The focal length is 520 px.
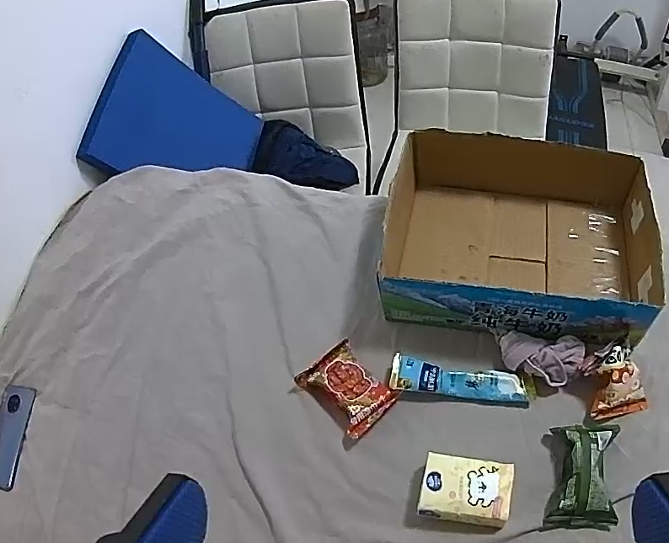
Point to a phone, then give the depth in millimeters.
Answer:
[10,437], 525 millimeters

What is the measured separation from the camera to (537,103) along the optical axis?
3.399 ft

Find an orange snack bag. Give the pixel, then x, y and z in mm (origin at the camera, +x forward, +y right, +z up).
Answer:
[617,389], at (449, 277, -114)

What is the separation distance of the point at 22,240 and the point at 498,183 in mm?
662

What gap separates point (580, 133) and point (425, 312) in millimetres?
1198

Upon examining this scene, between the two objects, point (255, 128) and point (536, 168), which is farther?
point (255, 128)

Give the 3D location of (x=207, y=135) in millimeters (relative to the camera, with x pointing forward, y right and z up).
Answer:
(952, -246, 261)

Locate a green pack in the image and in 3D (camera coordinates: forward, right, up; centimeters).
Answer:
[579,477], at (40.2, 21.7, -18.4)

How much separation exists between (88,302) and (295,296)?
27.8 centimetres

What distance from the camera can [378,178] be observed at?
1117mm

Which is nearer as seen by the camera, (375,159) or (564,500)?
(564,500)

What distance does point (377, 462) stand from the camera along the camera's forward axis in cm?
47.2

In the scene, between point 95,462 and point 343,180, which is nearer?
point 95,462

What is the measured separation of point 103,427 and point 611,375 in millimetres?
546

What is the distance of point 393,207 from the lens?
552mm

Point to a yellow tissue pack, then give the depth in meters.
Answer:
(467,492), 0.414 meters

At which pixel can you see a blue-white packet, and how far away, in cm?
(461,380), 49.9 cm

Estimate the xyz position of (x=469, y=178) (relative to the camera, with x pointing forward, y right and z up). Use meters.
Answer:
(0.648, 0.171, 0.123)

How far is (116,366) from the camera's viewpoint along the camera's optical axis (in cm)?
56.8

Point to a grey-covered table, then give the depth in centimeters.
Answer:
[179, 325], 59.2 centimeters

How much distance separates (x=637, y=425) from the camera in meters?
0.451

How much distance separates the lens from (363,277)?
60.2 centimetres

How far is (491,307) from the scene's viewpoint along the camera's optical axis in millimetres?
493
